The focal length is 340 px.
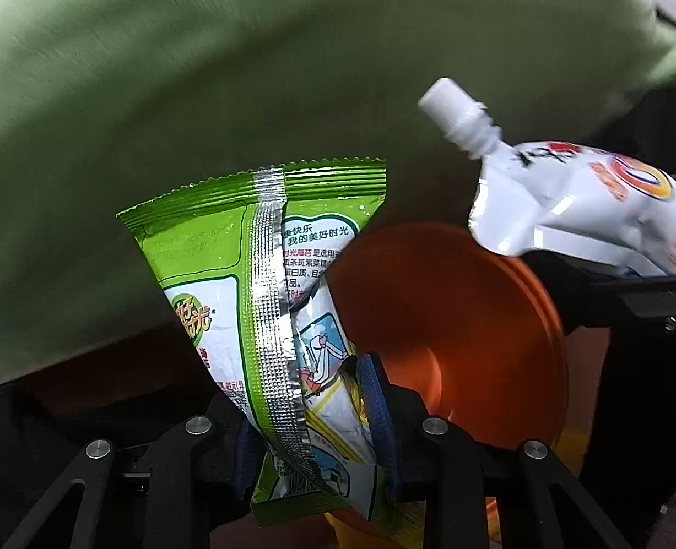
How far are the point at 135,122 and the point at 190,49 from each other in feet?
0.122

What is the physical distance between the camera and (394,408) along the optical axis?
0.082 meters

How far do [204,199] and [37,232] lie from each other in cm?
11.7

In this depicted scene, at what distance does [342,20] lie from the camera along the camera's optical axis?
111 millimetres

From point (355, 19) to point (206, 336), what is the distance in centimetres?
13.3

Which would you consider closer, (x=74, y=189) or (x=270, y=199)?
(x=270, y=199)

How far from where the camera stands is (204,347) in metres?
0.077

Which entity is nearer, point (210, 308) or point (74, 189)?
point (210, 308)

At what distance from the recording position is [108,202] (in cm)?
13.2

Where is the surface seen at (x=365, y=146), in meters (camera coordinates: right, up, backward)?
(0.016, 0.072, -0.182)

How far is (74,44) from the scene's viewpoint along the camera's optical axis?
0.069 metres

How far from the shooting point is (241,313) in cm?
7.7

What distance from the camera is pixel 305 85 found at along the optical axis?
134 millimetres

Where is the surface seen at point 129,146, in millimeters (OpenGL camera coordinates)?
(-87, 55, -116)

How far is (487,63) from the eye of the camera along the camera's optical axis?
15.6cm

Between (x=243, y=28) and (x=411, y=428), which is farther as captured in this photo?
(x=243, y=28)

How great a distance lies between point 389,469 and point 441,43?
0.587 feet

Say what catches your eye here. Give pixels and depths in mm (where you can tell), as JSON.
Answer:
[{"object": "green snack wrapper", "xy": [261, 266], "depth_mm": 80}, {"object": "pouch", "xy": [587, 205]}, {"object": "orange bin", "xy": [454, 332]}, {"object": "green bed", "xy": [151, 90], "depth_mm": 102}]
